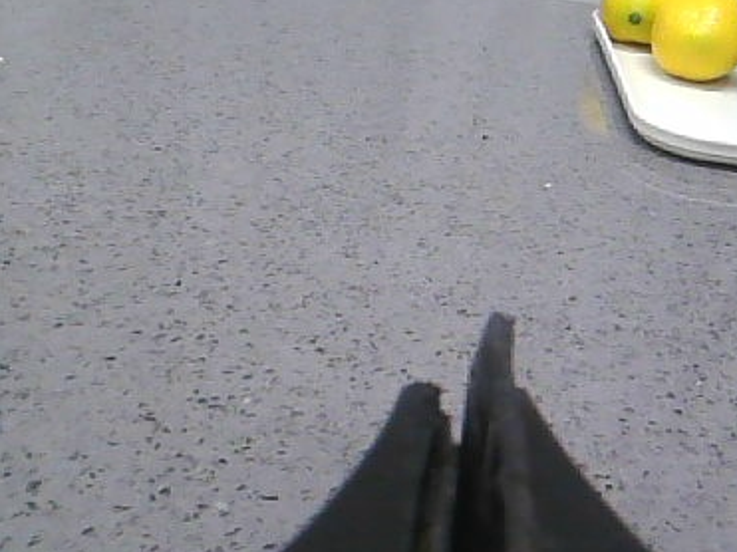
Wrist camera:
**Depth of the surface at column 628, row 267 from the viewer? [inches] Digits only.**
13.6

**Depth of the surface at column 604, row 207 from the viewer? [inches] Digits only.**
15.3

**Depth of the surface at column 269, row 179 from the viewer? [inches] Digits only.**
14.9

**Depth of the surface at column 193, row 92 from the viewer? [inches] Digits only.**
17.9

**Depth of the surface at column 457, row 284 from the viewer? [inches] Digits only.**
12.6

